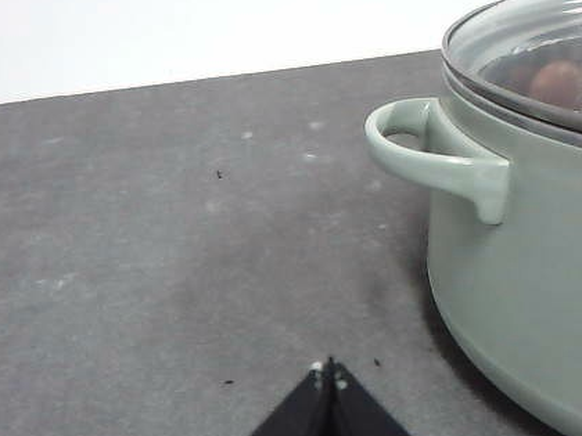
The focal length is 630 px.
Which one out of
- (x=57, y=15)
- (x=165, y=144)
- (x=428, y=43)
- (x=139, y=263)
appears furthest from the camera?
(x=428, y=43)

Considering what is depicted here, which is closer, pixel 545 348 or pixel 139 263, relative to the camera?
pixel 545 348

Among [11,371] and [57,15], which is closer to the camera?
[11,371]

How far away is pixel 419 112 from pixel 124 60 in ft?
1.740

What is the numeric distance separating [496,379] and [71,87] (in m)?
0.629

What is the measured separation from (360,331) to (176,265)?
0.136 meters

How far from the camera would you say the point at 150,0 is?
27.91 inches

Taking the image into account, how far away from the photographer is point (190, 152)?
1.837ft

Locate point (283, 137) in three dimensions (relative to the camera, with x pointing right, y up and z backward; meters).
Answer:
(-0.007, 0.072, -0.570)

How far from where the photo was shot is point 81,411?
29.8 cm

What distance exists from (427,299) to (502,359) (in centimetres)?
9.9

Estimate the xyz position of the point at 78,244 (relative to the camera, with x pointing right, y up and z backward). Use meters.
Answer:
(-0.144, -0.018, -0.438)

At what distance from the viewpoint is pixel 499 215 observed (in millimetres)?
224

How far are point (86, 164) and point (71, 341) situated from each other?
0.251 meters

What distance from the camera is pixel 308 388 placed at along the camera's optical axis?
11.5cm

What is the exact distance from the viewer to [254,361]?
0.314 metres

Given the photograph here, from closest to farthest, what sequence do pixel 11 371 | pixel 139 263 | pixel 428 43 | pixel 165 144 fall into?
pixel 11 371
pixel 139 263
pixel 165 144
pixel 428 43

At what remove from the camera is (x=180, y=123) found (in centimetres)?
62.6

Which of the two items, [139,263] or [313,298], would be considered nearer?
[313,298]

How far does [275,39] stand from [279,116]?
16.7 cm

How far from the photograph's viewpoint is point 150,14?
28.19 inches

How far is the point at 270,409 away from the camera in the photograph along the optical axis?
11.22 inches

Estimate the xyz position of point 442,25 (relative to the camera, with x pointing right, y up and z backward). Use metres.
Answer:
(0.180, 0.228, -0.754)
